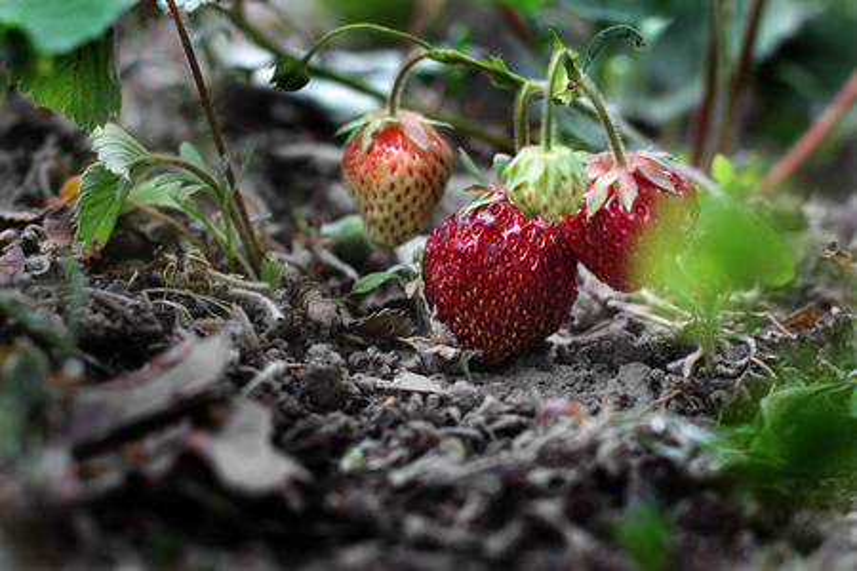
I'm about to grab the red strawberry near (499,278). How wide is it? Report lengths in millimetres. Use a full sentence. The real width of the red strawberry near (499,278) is roughly 32 millimetres.
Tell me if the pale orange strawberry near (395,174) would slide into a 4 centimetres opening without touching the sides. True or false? True
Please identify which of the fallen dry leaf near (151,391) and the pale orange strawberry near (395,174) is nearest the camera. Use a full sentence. When the fallen dry leaf near (151,391) and the pale orange strawberry near (395,174) are compared by distance to the camera, the closer is the fallen dry leaf.
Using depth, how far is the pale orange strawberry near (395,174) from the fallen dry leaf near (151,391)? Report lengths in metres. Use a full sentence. The pale orange strawberry near (395,174) and the fallen dry leaf near (151,391) are 0.094 metres apart.
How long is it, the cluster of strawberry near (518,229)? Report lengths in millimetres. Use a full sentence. Along its longest axis, the cluster of strawberry near (518,229) measures 70 millimetres.
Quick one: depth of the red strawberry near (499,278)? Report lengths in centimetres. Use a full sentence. The distance between the lens and the red strawberry near (499,278) is 26.6 centimetres.
